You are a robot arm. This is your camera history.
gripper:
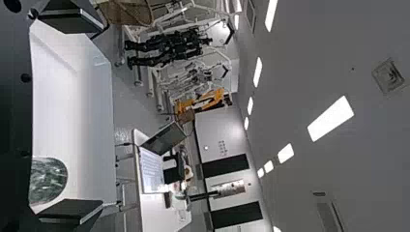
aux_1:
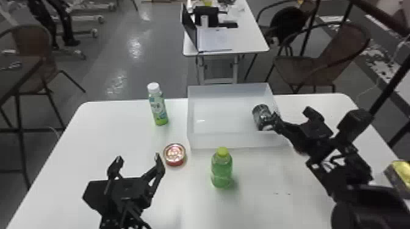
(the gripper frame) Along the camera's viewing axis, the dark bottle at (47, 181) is 0.28 m out.
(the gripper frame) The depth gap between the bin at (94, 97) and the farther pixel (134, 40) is 2.90 m.
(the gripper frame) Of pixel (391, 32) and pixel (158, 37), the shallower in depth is pixel (391, 32).
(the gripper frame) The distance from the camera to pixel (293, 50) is 3.43 m.
